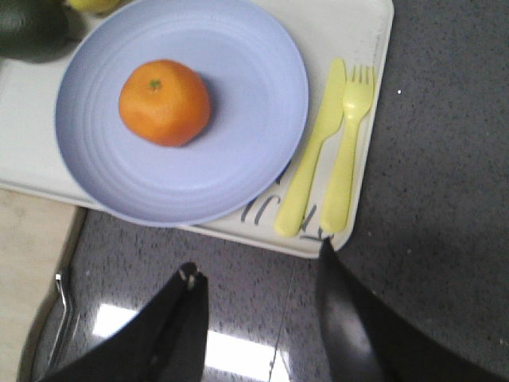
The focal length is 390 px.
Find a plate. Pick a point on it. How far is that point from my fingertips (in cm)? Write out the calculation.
Where the fingertips would meet: at (262, 289), depth ≈ 11.7 cm
Plate: at (246, 57), depth ≈ 37.2 cm
Ahead = object depth - fingertip depth = 37.2 - 11.7 = 25.5 cm
Right of the fingertips ≈ -0.8 cm
Down from the fingertips ≈ -14.9 cm
Straight-line distance = sqrt(ahead^2 + right^2 + down^2) = sqrt(25.5^2 + (-0.8)^2 + (-14.9)^2) = 29.5 cm
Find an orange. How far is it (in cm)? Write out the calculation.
Position in the image: (163, 99)
Edges: (125, 82), (207, 123)
Span in the image = sqrt((207 - 125)^2 + (123 - 82)^2) = 92 px
True span ≈ 7.1 cm
Depth = focal length * true span / span in the image = 390 * 7.1 / 92 = 30.1 cm
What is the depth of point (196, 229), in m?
0.325
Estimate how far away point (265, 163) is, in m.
0.341
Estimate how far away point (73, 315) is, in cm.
33.5
